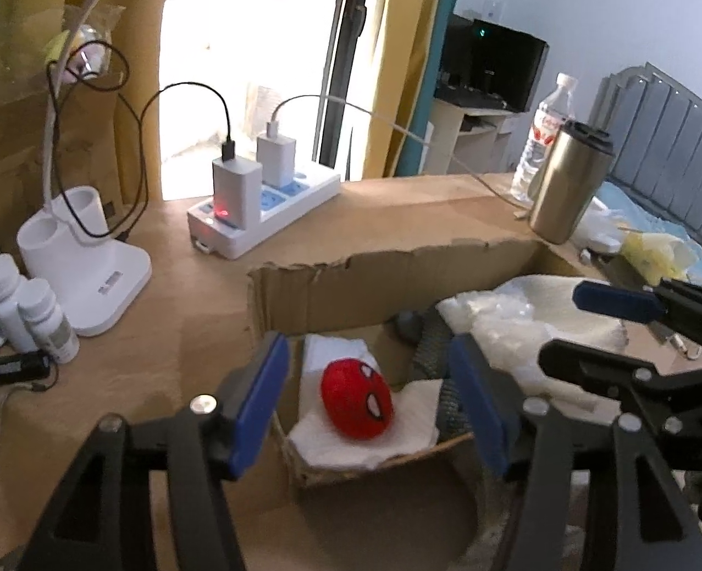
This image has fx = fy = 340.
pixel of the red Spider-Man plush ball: <358, 404>
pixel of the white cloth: <413, 432>
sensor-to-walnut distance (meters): Walnut not found.
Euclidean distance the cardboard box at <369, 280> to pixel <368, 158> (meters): 0.855
